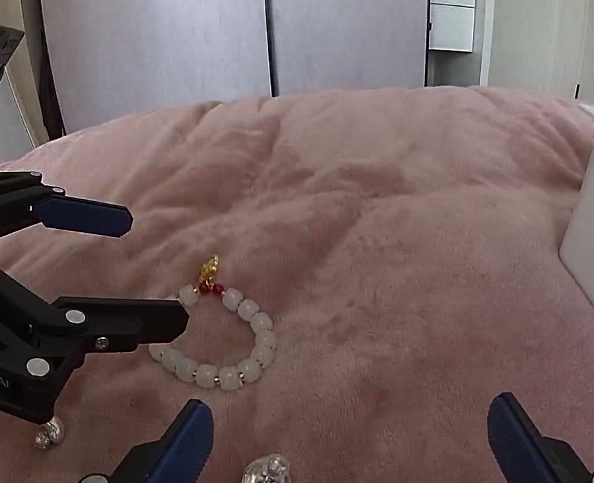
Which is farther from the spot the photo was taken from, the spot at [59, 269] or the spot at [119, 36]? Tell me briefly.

The spot at [119, 36] lies farther out.

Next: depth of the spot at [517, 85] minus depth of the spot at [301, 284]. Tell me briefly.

Depth difference is 69.6 in.

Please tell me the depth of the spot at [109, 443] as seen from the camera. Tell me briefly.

The depth is 5.6 in.

